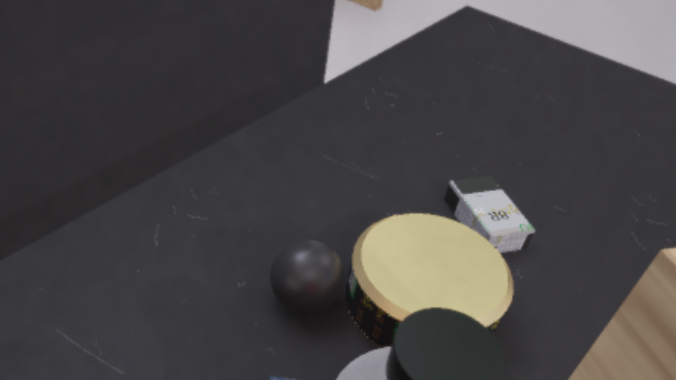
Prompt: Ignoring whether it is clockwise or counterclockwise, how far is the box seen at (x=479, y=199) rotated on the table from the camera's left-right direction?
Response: 71 degrees

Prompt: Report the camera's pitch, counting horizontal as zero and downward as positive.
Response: 39 degrees

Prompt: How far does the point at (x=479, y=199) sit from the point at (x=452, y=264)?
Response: 0.086m

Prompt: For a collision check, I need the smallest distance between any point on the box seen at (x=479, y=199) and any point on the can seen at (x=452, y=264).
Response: 0.020m

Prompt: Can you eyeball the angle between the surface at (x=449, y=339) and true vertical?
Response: 90 degrees

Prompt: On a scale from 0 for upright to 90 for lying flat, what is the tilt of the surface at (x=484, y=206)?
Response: 90 degrees

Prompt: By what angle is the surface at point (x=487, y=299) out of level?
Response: 0 degrees

